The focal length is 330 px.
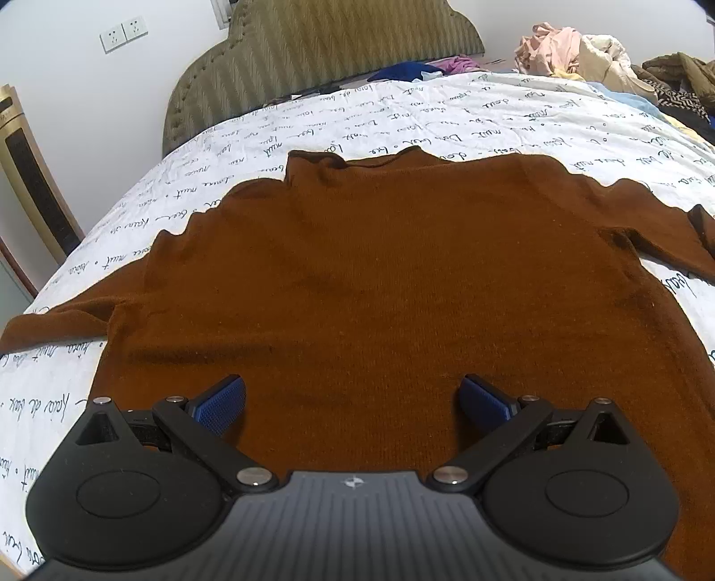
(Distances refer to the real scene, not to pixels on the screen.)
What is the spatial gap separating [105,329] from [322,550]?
0.28m

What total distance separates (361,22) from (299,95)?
539mm

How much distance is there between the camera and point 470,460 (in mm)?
63

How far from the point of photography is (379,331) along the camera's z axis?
0.18m

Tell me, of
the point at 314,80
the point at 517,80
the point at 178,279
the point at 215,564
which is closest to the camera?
the point at 215,564

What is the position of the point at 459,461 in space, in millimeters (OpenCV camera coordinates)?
(23, 36, 64)

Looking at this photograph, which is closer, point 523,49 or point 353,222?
point 353,222

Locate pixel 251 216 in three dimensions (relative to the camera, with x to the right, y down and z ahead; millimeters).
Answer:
(-94, -75, 300)

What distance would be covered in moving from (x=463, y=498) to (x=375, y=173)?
1.019 ft

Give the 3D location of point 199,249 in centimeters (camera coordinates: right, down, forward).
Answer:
(-14.4, -4.4, 29.1)

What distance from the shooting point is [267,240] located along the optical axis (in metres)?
0.27

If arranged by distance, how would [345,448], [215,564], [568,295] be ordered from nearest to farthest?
1. [215,564]
2. [345,448]
3. [568,295]

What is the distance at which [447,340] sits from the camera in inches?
6.70

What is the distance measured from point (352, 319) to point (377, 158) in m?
0.24

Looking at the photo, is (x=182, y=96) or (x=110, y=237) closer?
(x=110, y=237)

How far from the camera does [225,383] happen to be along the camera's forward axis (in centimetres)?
12.2

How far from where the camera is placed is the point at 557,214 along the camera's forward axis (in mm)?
229

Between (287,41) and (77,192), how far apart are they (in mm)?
995

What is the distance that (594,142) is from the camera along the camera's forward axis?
330 mm

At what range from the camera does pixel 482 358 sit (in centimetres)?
15.7

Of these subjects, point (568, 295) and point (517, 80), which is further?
point (517, 80)

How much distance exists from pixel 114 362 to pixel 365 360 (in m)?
0.18

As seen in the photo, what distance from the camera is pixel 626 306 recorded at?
0.498 feet
